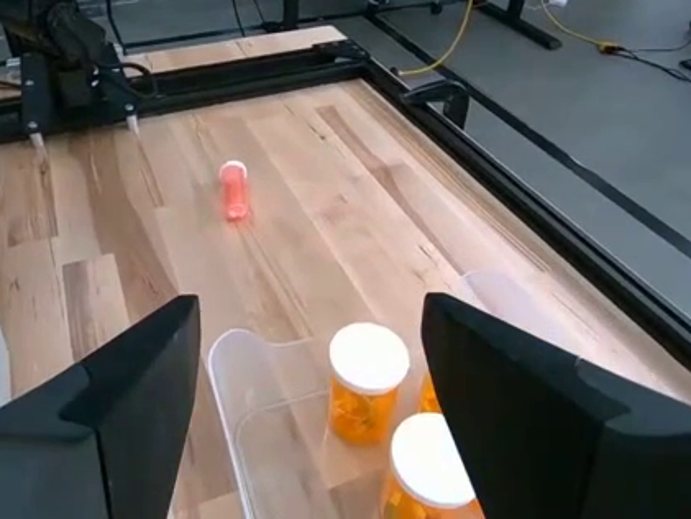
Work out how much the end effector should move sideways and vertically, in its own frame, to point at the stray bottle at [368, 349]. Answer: 0.045 meters to the right, 0.120 meters down
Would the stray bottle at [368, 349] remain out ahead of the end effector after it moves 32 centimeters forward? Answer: no
